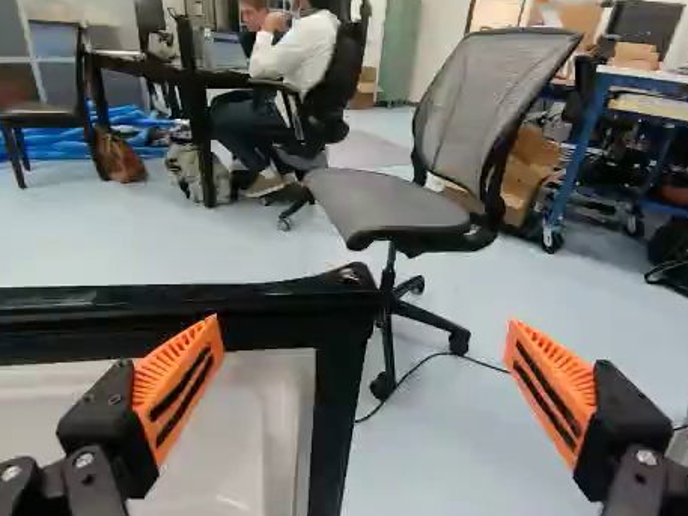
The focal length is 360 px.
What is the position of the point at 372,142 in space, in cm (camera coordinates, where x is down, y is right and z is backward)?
(-136.4, 34.7, -420.2)

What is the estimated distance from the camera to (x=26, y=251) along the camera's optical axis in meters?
1.708

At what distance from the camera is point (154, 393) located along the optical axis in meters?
0.130

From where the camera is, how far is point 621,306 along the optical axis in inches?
66.32

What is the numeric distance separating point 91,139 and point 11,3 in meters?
1.225

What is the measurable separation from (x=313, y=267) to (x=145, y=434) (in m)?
1.648

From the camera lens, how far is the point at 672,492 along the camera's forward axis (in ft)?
0.314

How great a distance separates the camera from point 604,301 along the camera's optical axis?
67.31 inches

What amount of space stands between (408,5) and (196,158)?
17.245 ft

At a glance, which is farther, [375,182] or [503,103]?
[375,182]

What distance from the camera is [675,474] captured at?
0.323ft

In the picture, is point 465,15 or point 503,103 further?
point 465,15

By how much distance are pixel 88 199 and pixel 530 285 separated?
2.605 meters

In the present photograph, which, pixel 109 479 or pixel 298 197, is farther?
pixel 298 197

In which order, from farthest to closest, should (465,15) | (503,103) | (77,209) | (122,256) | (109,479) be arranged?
1. (465,15)
2. (77,209)
3. (122,256)
4. (503,103)
5. (109,479)

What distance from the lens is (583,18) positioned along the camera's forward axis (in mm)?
3664

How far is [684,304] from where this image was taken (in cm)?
172.7

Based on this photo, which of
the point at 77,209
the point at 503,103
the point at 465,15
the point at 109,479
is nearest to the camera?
the point at 109,479

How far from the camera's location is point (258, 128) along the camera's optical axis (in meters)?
1.960

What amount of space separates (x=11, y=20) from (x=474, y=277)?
3.685m

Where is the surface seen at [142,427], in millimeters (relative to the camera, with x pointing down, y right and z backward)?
(55, -65, -121)

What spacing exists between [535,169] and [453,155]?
152.2 centimetres

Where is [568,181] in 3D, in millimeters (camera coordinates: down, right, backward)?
(-450, 1322, -2022)
